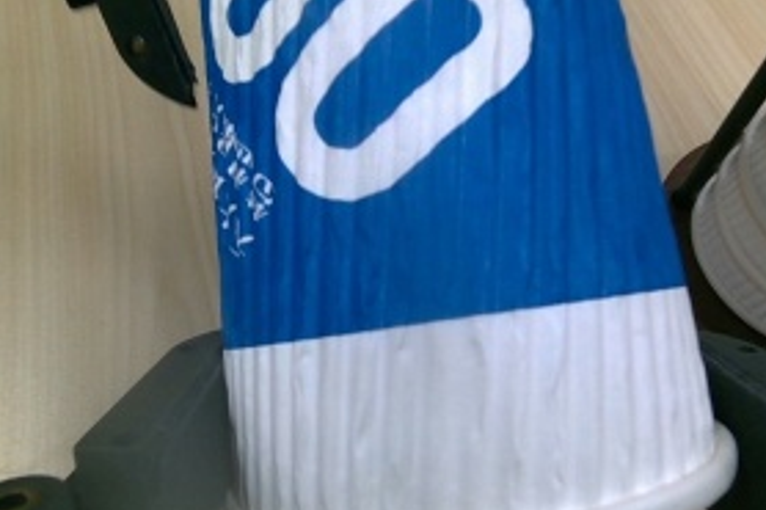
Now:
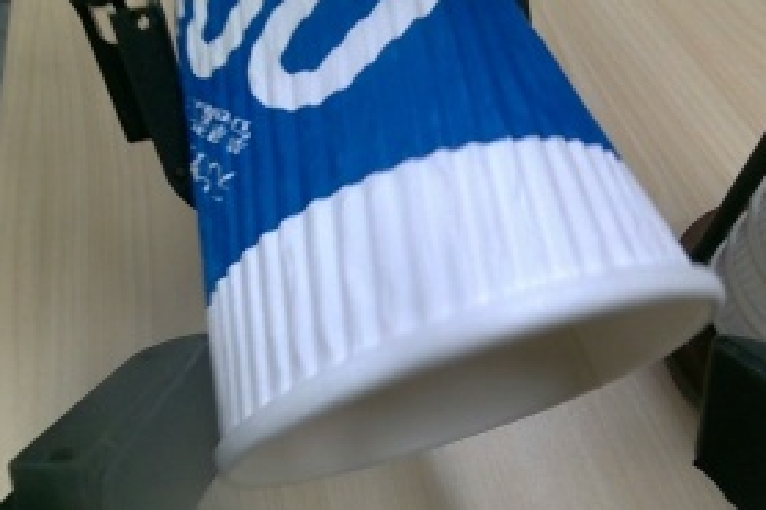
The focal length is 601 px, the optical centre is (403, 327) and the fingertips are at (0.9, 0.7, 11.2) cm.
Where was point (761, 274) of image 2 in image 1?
[750, 208]
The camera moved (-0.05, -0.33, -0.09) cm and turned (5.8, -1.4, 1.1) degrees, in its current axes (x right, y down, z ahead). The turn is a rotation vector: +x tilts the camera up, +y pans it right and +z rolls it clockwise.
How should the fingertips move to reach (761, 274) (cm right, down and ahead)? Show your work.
In image 1: (750, 208)
Lens distortion: small
Corrected for the turn = (750, 208) rotated by (-5.8, 1.4, -1.1) degrees = (763, 262)
Disparity in y = 262 − 274 = -12 px
Pixels from centre = 262 − 327 = -65 px
Depth = (focal length × move down − pixels from centre × move ahead) / disparity = (601 × (-0.33) − (-65) × (-0.09)) / (-12) = (-198.33 − 5.85) / (-12) = -204.18 / (-12) = 17.0 cm
Right of the camera = (x − centre x) × depth / focal length = (761 − 403) × 17.0 / 601 = 10.1 cm
Down from the camera = (y − centre y) × depth / focal length = (274 − 327) × 17.0 / 601 = -1.5 cm
Offset = (right, down, depth) − fingertips = (10.1, -1.5, 17.0) − (0.9, 0.7, 11.2) = (9.2, -2.2, 5.8) cm
Between the fingers? no
